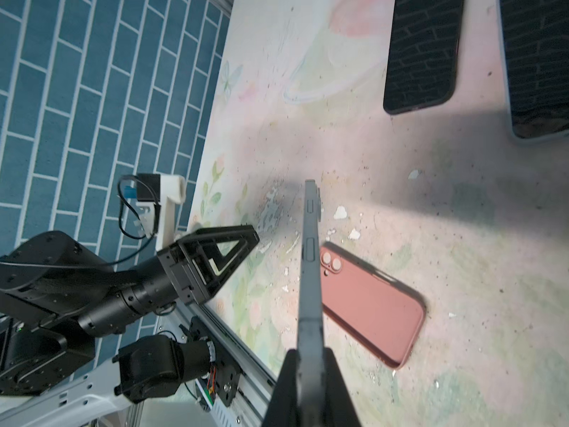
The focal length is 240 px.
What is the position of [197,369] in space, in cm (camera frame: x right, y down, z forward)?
(-15.4, 26.2, 43.8)

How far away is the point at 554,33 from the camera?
0.18m

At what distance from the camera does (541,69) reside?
7.18 inches

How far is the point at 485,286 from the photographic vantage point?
19.3 centimetres

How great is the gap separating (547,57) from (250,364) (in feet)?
1.65

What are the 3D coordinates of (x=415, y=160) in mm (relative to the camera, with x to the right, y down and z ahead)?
(146, -54, 255)

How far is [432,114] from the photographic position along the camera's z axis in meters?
0.25

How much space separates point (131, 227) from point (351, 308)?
593 millimetres

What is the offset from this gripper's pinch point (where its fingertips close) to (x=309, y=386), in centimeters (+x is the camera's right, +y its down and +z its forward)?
(-0.1, -1.2, -3.1)

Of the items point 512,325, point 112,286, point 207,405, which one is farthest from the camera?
point 207,405

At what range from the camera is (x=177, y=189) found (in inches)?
10.81

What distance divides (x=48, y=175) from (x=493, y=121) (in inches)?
29.36

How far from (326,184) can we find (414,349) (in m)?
0.21

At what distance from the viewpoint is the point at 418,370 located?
0.22 m

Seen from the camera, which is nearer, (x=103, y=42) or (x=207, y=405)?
(x=207, y=405)

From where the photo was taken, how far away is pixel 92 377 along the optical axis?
360mm

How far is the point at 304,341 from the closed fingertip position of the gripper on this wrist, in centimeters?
3.2

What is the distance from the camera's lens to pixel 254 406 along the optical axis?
383 mm

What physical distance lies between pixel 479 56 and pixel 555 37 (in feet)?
0.18

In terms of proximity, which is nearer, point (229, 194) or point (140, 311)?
point (140, 311)

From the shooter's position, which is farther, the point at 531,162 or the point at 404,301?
the point at 404,301

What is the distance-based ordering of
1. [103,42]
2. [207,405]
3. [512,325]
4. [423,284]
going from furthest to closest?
[103,42], [207,405], [423,284], [512,325]

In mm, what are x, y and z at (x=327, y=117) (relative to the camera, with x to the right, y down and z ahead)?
(67, -134, 362)

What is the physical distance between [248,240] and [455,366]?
23.0 cm

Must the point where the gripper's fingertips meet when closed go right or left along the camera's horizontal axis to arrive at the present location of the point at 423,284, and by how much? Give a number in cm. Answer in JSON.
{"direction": "right", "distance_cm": 13.4}

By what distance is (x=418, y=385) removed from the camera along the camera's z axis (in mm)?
219

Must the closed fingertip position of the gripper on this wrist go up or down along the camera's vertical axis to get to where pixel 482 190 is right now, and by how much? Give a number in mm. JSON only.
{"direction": "up", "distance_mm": 75}
